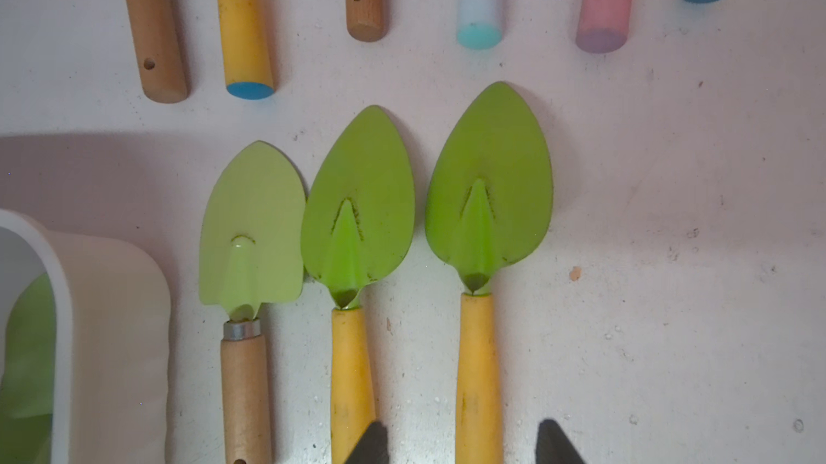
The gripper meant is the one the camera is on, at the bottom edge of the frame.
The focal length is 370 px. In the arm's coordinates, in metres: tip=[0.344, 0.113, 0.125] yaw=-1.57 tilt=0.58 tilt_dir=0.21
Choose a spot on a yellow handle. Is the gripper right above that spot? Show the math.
Yellow handle: pixel (479, 412)
Spot straight below the gripper: (486, 361)
Offset right in the image ~ -0.004 m
Offset up in the image ~ -0.023 m
Image right, in the arm's axes = (cos(yaw), sin(yaw)) = (cos(-1.57), sin(-1.57)) = (0.001, -1.000)
Image up, in the arm's axes = (-sin(yaw), cos(yaw)) = (1.000, 0.001)
Move = offset right * image right + offset up * image up = -0.004 * (0.001, -1.000) + (-0.023) * (1.000, 0.001) = (-0.023, 0.004) m
Goal = tip + move = (0.344, 0.113) + (-0.023, 0.004) = (0.321, 0.117) m
Length of the move = sqrt((-0.023)**2 + 0.004**2) = 0.023 m
Lined up (within 0.02 m)? 0.023 >= 0.02, so no
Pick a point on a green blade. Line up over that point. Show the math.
Green blade: pixel (490, 195)
Spot straight below the gripper: (486, 361)
Offset right in the image ~ 0.002 m
Offset up in the image ~ 0.078 m
Image right, in the arm's axes = (cos(yaw), sin(yaw)) = (cos(-1.57), sin(-1.57)) = (0.001, -1.000)
Image up, in the arm's axes = (-sin(yaw), cos(yaw)) = (1.000, 0.001)
Move = offset right * image right + offset up * image up = 0.002 * (0.001, -1.000) + 0.078 * (1.000, 0.001) = (0.078, -0.002) m
Goal = tip + move = (0.344, 0.113) + (0.078, -0.002) = (0.422, 0.111) m
Length of the move = sqrt(0.078**2 + (-0.002)**2) = 0.078 m
Lined up already (within 0.02 m)? 0.078 >= 0.02, so no
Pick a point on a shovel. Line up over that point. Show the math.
Shovel: pixel (256, 204)
Spot straight below the gripper: (486, 361)
Offset right in the image ~ -0.141 m
Offset up in the image ~ 0.079 m
Image right, in the arm's axes = (cos(yaw), sin(yaw)) = (cos(-1.57), sin(-1.57)) = (0.001, -1.000)
Image up, in the arm's axes = (-sin(yaw), cos(yaw)) = (1.000, 0.001)
Move = offset right * image right + offset up * image up = -0.141 * (0.001, -1.000) + 0.079 * (1.000, 0.001) = (0.079, 0.141) m
Goal = tip + move = (0.344, 0.113) + (0.079, 0.141) = (0.423, 0.254) m
Length of the move = sqrt(0.079**2 + 0.141**2) = 0.162 m
Lined up already (within 0.02 m)? 0.162 >= 0.02, so no
